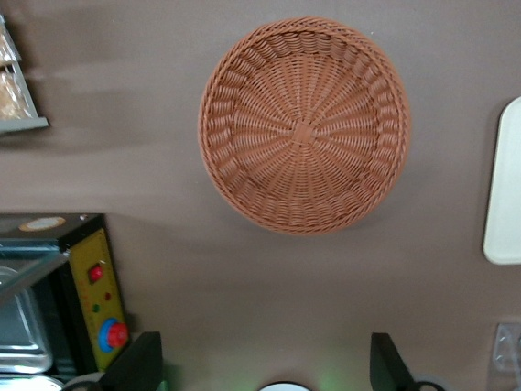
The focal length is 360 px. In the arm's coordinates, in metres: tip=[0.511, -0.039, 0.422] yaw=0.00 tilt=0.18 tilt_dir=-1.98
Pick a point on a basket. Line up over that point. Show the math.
Basket: at (306, 123)
Where the gripper would land: (304, 173)
Offset right in the picture: about 0.003 m
Offset up in the picture: about 0.075 m
Picture right, in the arm's axes = (cos(yaw), sin(yaw)) = (cos(0.00), sin(0.00)) = (1.000, 0.000)
Picture up, in the arm's axes = (-sin(yaw), cos(yaw)) = (0.000, 1.000)
Move = offset right * picture right + offset up * picture up = 0.003 * (1.000, 0.000) + 0.075 * (0.000, 1.000) = (0.003, 0.075) m
Target = tip + move = (0.511, -0.039) + (0.003, 0.075) = (0.514, 0.036) m
Distance to move = sqrt(0.003^2 + 0.075^2) = 0.075 m
Lined up before the move (within 0.02 m)? 0.075 >= 0.02, so no
